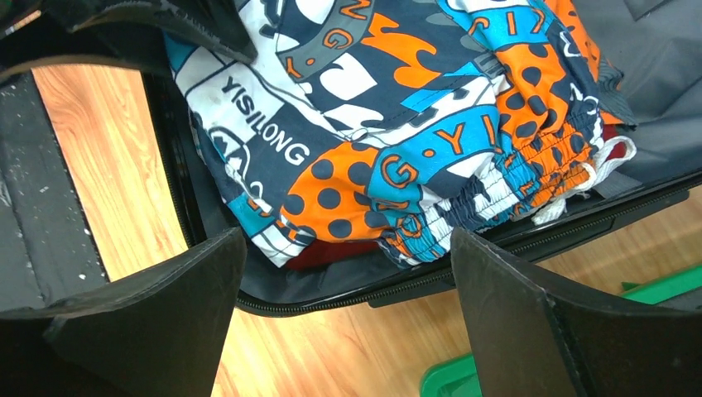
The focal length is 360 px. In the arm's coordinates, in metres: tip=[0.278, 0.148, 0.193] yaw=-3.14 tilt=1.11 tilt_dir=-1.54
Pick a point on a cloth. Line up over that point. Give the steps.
Cloth: pixel (403, 127)
Where the gripper would land: (349, 256)
Offset right in the image ~ 0.036 m
Offset up in the image ~ 0.070 m
Image right, in the arm's axes = (cos(yaw), sin(yaw)) = (cos(-3.14), sin(-3.14)) = (-1.000, -0.002)
Image up, in the arm's axes = (-sin(yaw), cos(yaw)) = (0.002, -1.000)
Move = offset right * image right + offset up * image up = 0.036 * (-1.000, -0.002) + 0.070 * (0.002, -1.000) = (-0.036, -0.070) m
New position = tip + move = (0.278, 0.148) + (-0.036, -0.070) = (0.242, 0.078) m
Length of the move = sqrt((-0.036)**2 + (-0.070)**2) = 0.079 m
Lined up before the move (within 0.02 m)? 0.079 >= 0.02, so no
